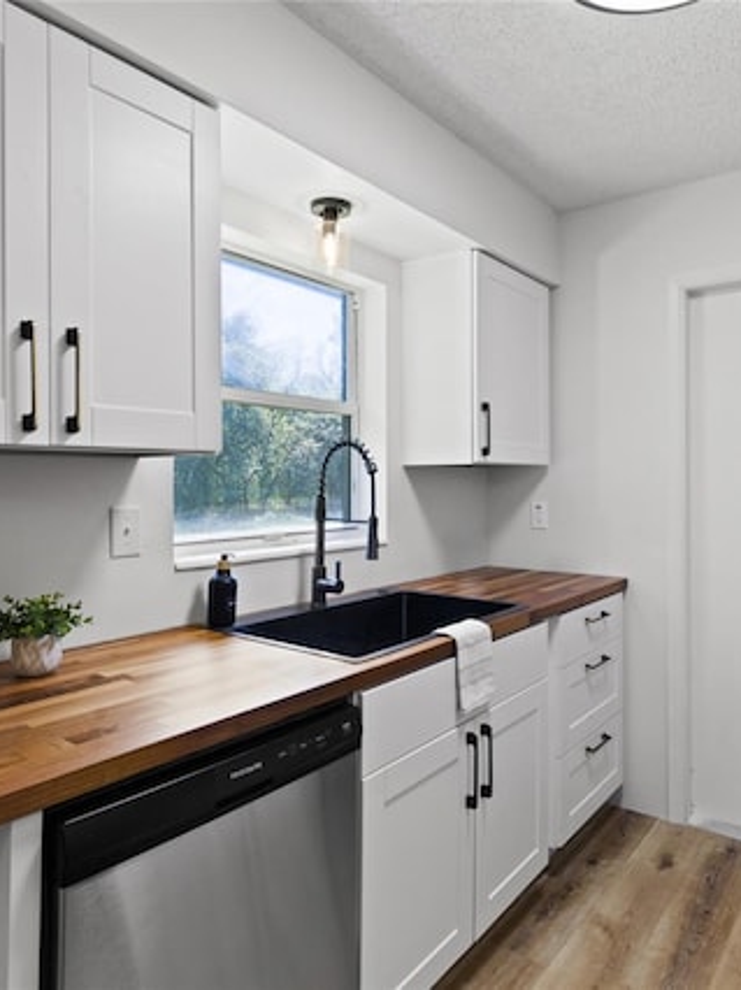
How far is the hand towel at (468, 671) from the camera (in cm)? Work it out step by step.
Opposite edges: (458, 622), (485, 706)
Physical span ~ 22.8 cm
Span in pixels = sqrt((485 - 458)**2 + (706 - 622)**2) = 88 px
Focal length ~ 730 px
Distance = focal length * physical span / span in pixels = 730 * 22.8 / 88 = 189.1 cm
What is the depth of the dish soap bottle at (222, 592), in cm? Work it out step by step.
Opposite edges: (224, 554), (221, 630)
Physical span ~ 20.1 cm
Span in pixels = sqrt((224 - 221)**2 + (630 - 554)**2) = 76 px
Distance = focal length * physical span / span in pixels = 730 * 20.1 / 76 = 193.1 cm
